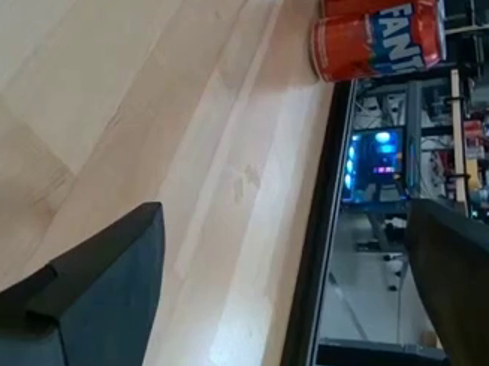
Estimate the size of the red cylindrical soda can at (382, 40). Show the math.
True size ≈ 12.4 cm
Opposite edges: (311, 50), (442, 33)
Apparent size = √((442 - 311)² + (50 - 33)²) = 132 px
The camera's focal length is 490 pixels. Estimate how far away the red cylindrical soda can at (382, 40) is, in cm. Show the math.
Distance = focal length · true size / apparent size = 490 · 12.4 / 132 = 46.0 cm
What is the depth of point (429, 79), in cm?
334.9
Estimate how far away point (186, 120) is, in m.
0.293
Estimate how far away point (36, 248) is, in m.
0.192
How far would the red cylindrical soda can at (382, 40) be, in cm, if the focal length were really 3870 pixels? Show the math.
Distance = focal length · true size / apparent size = 3870 · 12.4 / 132 = 363.5 cm
